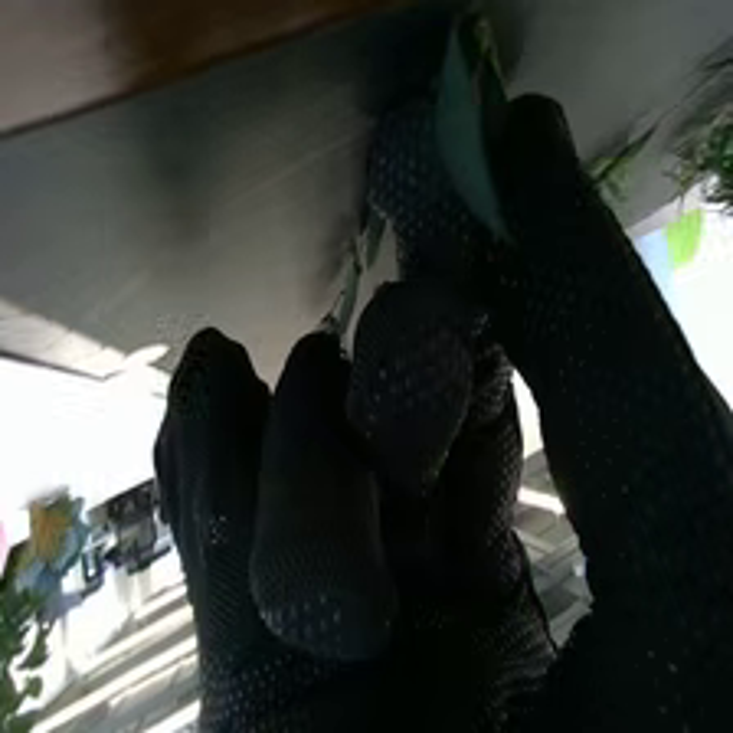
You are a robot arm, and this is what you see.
In camera coordinates, the surface at (688, 109) has a depth of 0.168 m.
Looking through the camera, the surface at (685, 112) is about 0.171 m away.
Measured point to point, the surface at (685, 112) and the surface at (688, 109) are 0.004 m apart.
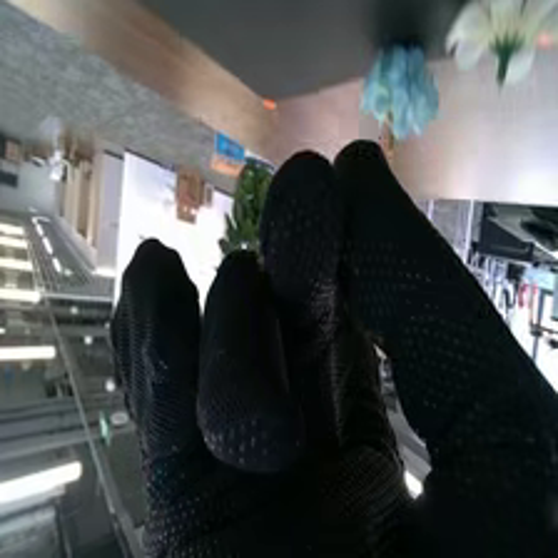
In camera coordinates, the surface at (277, 150) has a depth of 0.390 m.
Looking through the camera, the surface at (193, 105) is about 0.333 m away.
Measured point to point, the surface at (277, 150) and the surface at (193, 105) are 0.115 m apart.
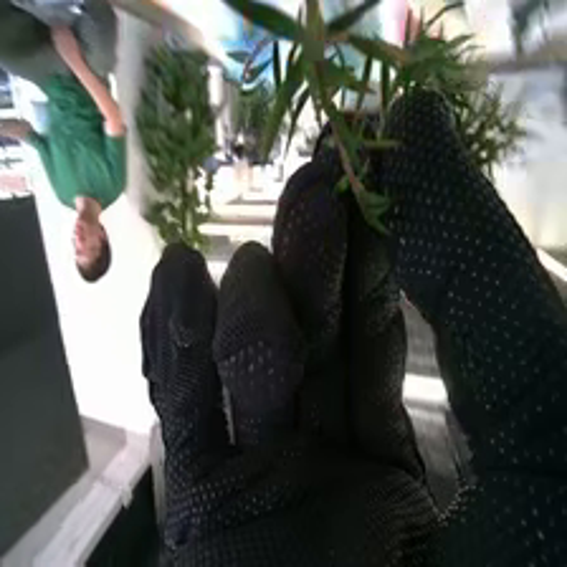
In camera coordinates, the surface at (186, 137) has a depth of 2.716 m.
Looking through the camera, the surface at (178, 206) is about 2.853 m away.
Measured point to point, the surface at (186, 137) and the surface at (178, 206) are 0.392 m apart.
